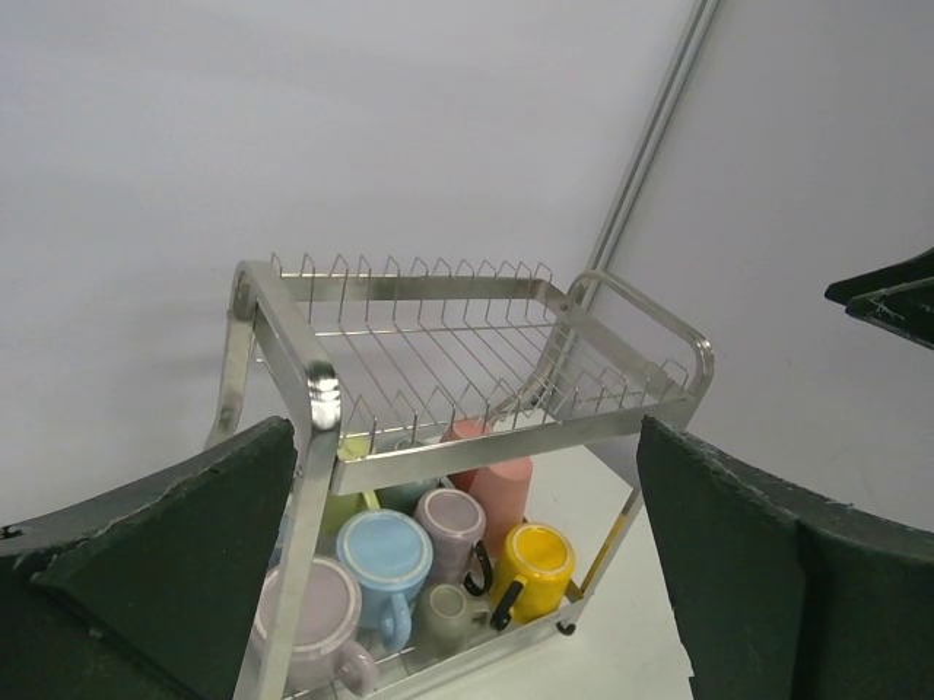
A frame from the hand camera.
What's the grasp width for the yellow mug at 533,569?
80 millimeters, roughly.
Next, the distance between the yellow mug at 533,569 and the mauve cup at 501,484.
Around 104 millimeters.
